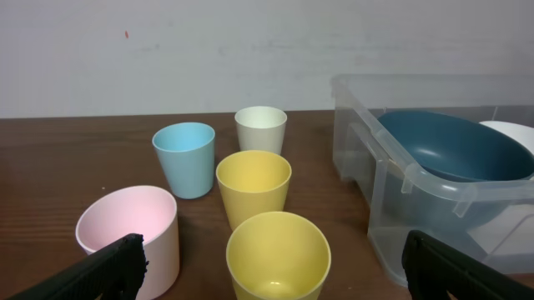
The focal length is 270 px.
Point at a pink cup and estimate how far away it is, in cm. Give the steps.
Location: (136, 209)
Opposite edges: (101, 198), (179, 270)
Span in pixels = sqrt((179 - 101)^2 + (270 - 198)^2) = 106 px
Physical span: about 9.8 cm
Distance from the camera = focal length * physical span / span in pixels = 270 * 9.8 / 106 = 25.0 cm
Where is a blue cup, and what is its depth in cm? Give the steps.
Location: (184, 141)
Opposite edges: (183, 122), (183, 197)
Span in pixels = 197 - 122 = 75 px
Physical span: about 10.2 cm
Distance from the camera = focal length * physical span / span in pixels = 270 * 10.2 / 75 = 36.7 cm
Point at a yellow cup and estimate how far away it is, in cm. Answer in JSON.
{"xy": [253, 172], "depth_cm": 32.1}
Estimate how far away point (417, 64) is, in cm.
59.6
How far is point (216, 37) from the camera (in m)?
0.53
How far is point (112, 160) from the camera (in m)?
0.44
